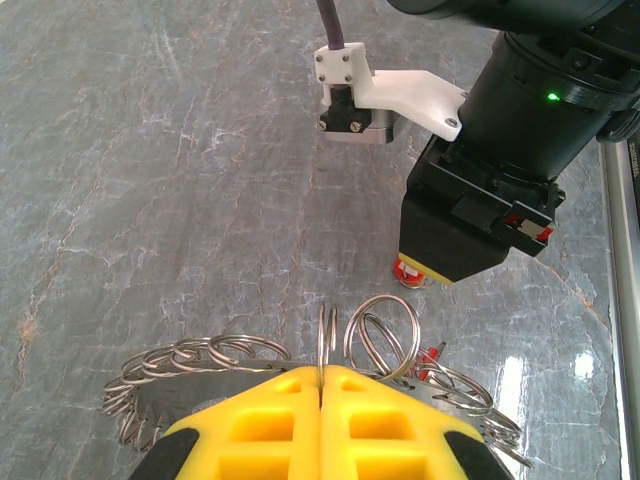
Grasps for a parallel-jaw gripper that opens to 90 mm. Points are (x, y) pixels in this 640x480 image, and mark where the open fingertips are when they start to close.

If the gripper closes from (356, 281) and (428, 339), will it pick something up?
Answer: Yes

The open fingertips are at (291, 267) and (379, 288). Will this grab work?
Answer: No

